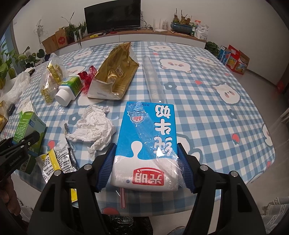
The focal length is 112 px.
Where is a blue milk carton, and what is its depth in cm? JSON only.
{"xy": [147, 144], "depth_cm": 11.2}
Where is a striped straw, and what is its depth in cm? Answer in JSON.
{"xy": [123, 197], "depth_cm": 8.5}
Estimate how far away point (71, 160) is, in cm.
12.9
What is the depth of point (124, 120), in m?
0.13
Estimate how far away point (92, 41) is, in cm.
104.6
